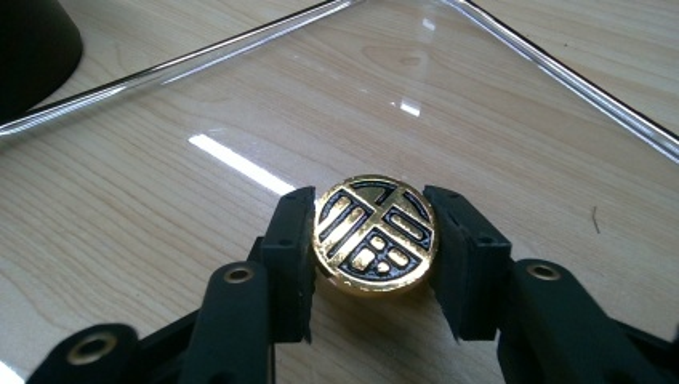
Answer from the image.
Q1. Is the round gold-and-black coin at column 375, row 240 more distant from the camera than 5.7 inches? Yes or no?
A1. No

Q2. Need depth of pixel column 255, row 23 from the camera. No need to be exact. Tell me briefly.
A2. The camera is 7 inches from pixel column 255, row 23.

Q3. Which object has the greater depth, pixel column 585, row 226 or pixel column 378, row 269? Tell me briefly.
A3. Pixel column 585, row 226 is farther.

